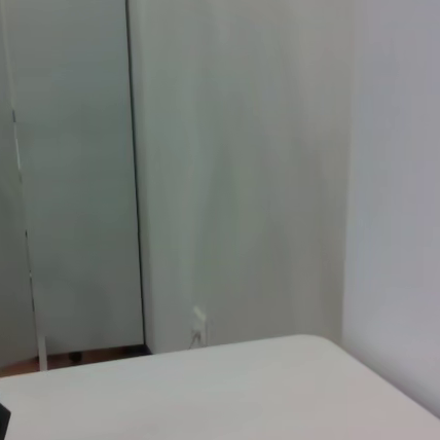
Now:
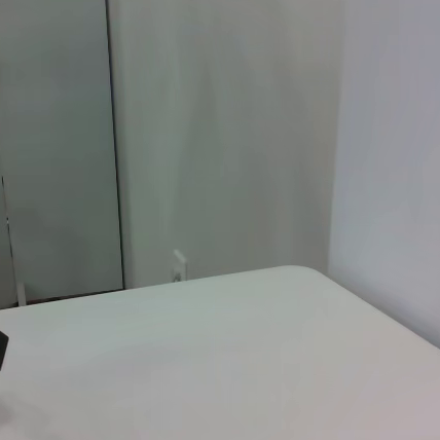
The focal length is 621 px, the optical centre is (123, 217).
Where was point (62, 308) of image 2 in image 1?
[74, 376]
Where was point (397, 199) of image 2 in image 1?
[405, 275]
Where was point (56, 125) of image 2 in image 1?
[79, 182]
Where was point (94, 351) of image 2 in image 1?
[103, 422]
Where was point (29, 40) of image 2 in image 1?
[54, 101]
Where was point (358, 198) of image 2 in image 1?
[368, 271]
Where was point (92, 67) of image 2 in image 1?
[114, 126]
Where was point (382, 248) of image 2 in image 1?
[393, 322]
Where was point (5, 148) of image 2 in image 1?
[30, 204]
